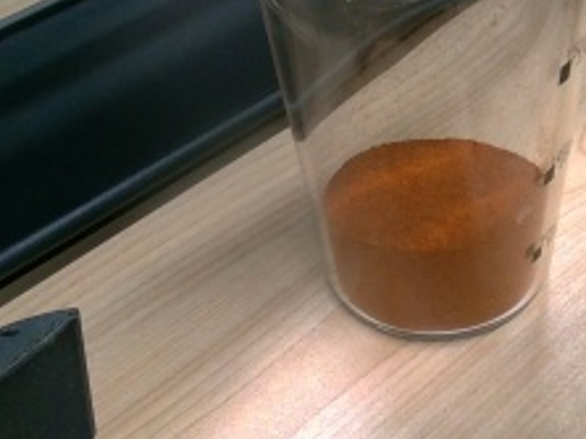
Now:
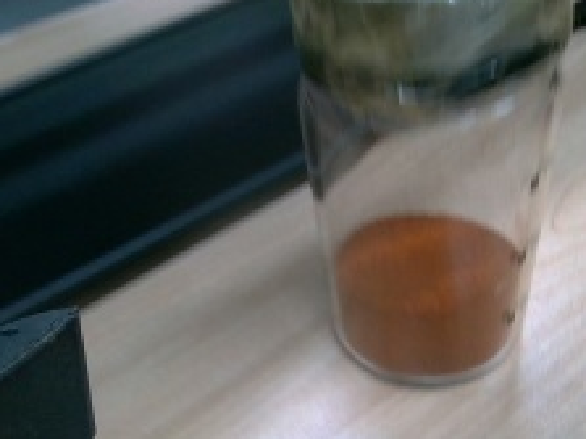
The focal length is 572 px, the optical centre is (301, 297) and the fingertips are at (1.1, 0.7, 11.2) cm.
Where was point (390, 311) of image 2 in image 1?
[391, 255]
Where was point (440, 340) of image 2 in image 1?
[452, 285]
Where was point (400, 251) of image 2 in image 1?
[401, 182]
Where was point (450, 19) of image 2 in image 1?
out of view
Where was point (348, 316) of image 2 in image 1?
[343, 264]
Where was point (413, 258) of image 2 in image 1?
[416, 191]
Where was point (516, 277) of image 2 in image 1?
[541, 203]
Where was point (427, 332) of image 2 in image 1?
[436, 277]
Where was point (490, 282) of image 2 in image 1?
[509, 213]
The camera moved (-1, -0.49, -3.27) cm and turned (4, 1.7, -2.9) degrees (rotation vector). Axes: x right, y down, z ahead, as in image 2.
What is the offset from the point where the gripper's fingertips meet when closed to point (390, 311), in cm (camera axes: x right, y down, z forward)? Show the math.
In image 1: (391, 255)
Lens distortion: small
With the camera's turn undone = (391, 255) rotated by (-4, -1.7, 2.9) degrees = (374, 299)
Parallax in x = 374 - 390 = -16 px
Pixels from centre = 374 - 301 = 73 px
Depth = (focal length * move right - pixels from centre * move ahead) / parallax = (572 * (-1) - 73 * (-3.27)) / (-16) = (-572 - (-238.71)) / (-16) = -333.29 / (-16) = 20.8 cm
Right of the camera = (x - centre x) * depth / focal length = (390 - 301) * 20.8 / 572 = 3.2 cm
Down from the camera = (y - centre y) * depth / focal length = (311 - 297) * 20.8 / 572 = 0.5 cm
From the fingertips = (right, down, depth) - fingertips = (3.2, 0.5, 20.8) - (1.1, 0.7, 11.2) = (2.1, -0.2, 9.6) cm
Between the fingers? no
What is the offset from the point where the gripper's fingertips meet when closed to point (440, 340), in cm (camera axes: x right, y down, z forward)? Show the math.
In image 1: (452, 285)
Lens distortion: small
With the camera's turn undone = (452, 285) rotated by (-4, -1.7, 2.9) degrees = (434, 332)
Parallax in y = 332 - 340 = -8 px, too small to triangulate
Estimated depth: about 20.2 cm
Right of the camera = (x - centre x) * depth / focal length = (440 - 301) * 20.2 / 572 = 4.9 cm
Down from the camera = (y - centre y) * depth / focal length = (340 - 297) * 20.2 / 572 = 1.5 cm
From the fingertips = (right, down, depth) - fingertips = (4.9, 1.5, 20.2) - (1.1, 0.7, 11.2) = (3.8, 0.8, 9.0) cm
Between the fingers? no
